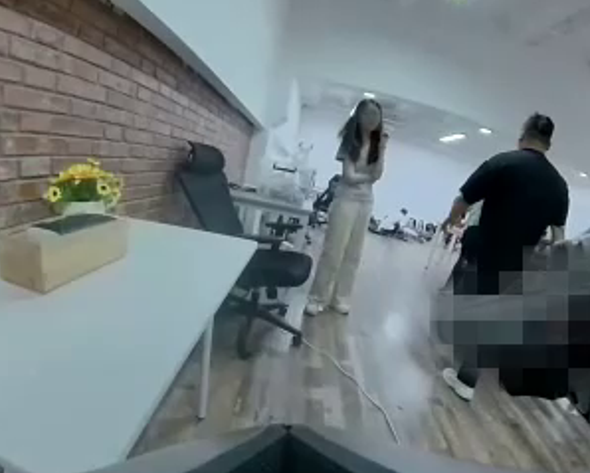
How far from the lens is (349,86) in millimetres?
3368

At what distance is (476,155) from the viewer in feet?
14.70

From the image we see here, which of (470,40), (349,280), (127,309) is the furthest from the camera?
(470,40)

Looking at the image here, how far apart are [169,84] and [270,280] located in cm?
107.8

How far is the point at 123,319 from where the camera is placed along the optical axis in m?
0.36

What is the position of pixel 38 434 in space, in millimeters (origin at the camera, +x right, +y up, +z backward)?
(-213, -155, -165)

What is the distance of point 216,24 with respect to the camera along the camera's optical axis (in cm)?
134.9

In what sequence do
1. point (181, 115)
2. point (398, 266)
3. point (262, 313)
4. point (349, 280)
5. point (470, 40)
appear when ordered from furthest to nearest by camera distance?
point (398, 266) → point (470, 40) → point (349, 280) → point (262, 313) → point (181, 115)

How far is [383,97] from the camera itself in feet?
11.69

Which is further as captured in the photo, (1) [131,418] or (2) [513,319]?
(1) [131,418]

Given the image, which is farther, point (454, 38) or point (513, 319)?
point (454, 38)

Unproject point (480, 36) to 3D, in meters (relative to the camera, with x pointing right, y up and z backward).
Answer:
(2.212, 2.500, -3.068)

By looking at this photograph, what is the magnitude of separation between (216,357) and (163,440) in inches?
23.50

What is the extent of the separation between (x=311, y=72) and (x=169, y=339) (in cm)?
362.7

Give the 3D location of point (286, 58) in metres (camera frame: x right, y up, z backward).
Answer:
(-0.095, 2.061, -3.278)

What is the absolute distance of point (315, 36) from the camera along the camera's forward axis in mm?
3189

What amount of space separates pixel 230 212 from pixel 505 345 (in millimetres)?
1765

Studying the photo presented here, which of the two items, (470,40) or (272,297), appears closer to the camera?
(272,297)

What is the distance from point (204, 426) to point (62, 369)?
0.99 metres

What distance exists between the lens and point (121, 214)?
44.22 inches

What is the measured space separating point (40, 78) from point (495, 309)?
100.3 centimetres

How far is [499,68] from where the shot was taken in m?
3.18

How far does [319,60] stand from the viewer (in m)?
3.28
